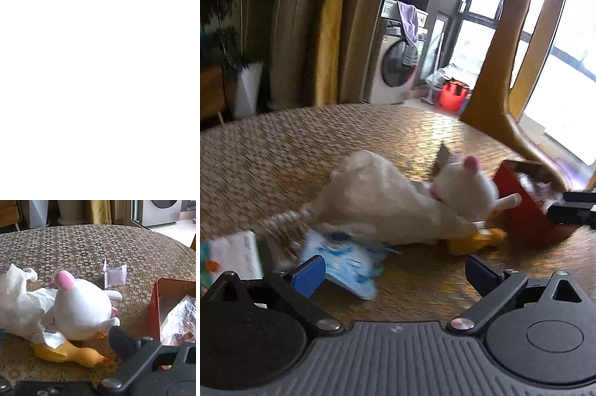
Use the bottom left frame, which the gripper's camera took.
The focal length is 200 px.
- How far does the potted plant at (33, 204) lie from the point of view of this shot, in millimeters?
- ~1462 mm
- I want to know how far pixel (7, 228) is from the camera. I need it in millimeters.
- ~1566 mm
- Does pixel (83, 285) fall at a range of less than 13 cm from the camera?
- No
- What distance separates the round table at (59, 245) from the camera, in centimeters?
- ~53.6 cm
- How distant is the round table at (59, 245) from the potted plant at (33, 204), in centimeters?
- ~121.2 cm
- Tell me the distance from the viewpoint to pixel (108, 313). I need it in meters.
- ~0.288 m
